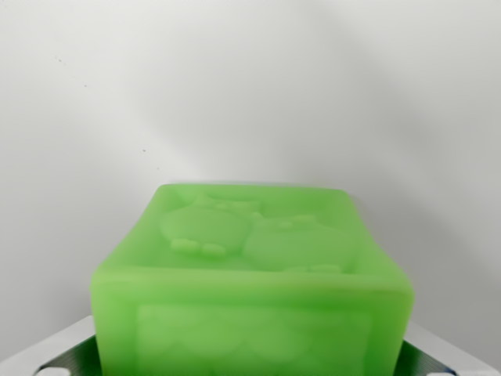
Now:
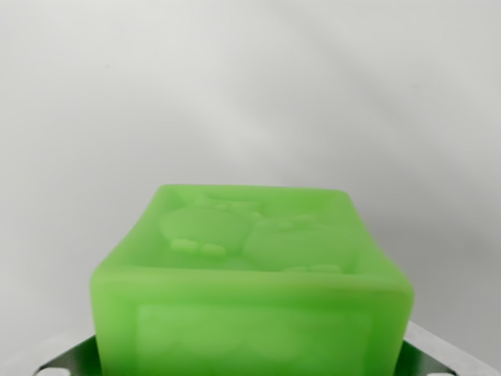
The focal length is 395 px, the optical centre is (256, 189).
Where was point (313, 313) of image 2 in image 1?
moved
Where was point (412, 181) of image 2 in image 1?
out of view
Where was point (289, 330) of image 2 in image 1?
moved
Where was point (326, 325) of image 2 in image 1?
moved
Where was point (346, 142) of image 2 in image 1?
[460, 188]
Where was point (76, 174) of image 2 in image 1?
out of view
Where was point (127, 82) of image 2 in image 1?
[16, 46]
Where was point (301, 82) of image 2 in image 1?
[383, 62]
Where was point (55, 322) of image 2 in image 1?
out of view
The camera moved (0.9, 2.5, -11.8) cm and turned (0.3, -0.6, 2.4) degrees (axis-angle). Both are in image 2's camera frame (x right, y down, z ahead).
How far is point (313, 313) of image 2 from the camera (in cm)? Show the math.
In image 1: it moved, so can't triangulate
Estimated depth ≈ 7.1 cm
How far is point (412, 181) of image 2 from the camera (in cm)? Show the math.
In image 1: out of view, so can't triangulate
Estimated depth ≈ 24.2 cm
